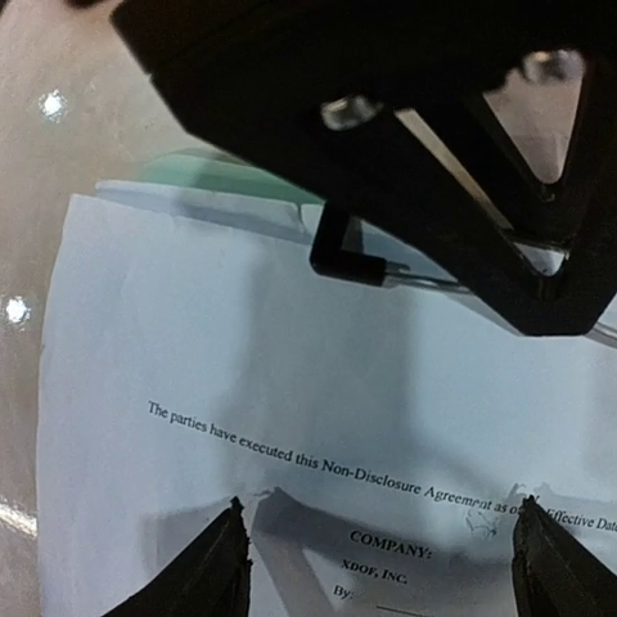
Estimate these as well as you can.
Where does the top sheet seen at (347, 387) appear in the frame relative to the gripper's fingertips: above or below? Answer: Above.
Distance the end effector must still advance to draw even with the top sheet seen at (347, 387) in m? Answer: 0.024 meters forward.
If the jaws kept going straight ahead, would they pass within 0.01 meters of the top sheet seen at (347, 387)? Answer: no
